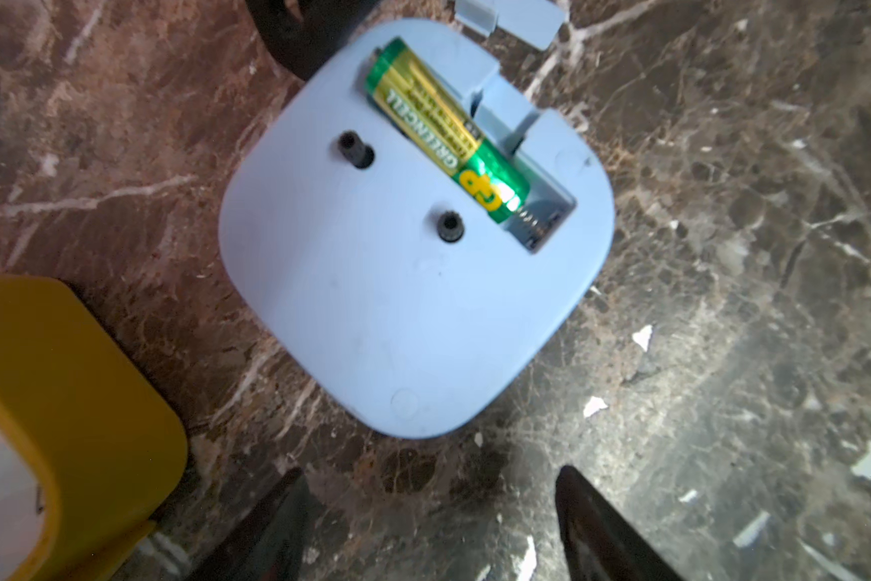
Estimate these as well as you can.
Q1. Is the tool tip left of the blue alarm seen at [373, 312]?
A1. No

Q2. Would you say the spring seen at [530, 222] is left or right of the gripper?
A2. Right

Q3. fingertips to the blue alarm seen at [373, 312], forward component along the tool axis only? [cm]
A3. About 1.0 cm

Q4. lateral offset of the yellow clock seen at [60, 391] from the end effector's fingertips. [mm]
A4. 107 mm to the left

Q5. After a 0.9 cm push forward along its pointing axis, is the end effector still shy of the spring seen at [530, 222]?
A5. Yes

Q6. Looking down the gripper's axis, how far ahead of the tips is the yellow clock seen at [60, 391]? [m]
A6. About 0.013 m

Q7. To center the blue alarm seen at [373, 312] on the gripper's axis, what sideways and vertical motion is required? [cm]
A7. 1.4 cm to the left, then 4.6 cm up

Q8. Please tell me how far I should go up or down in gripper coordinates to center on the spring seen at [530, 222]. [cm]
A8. 6.5 cm up

